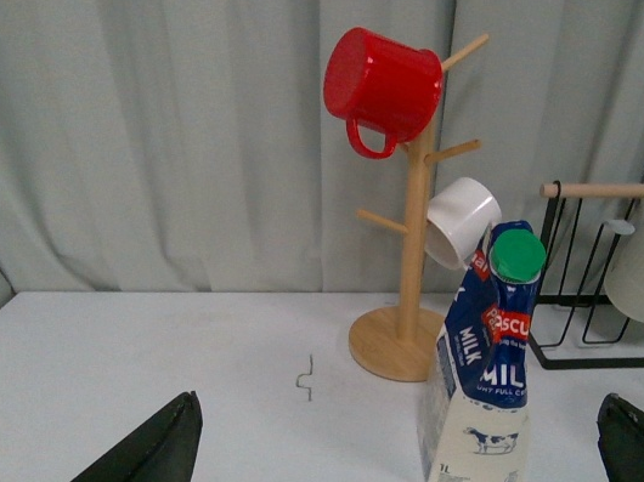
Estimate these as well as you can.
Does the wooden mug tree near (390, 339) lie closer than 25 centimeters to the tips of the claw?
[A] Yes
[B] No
B
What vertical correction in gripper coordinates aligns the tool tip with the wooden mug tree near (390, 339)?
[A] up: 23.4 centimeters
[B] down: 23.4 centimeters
B
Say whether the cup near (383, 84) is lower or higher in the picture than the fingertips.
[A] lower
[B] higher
B
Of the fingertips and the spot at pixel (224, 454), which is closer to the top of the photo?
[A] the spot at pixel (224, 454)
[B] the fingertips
B
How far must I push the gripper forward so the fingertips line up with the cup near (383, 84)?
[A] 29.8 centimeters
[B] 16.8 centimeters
A
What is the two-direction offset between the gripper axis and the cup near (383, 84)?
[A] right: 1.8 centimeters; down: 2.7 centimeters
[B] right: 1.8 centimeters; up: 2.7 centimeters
B
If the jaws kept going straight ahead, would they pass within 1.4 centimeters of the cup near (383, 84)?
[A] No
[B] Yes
A
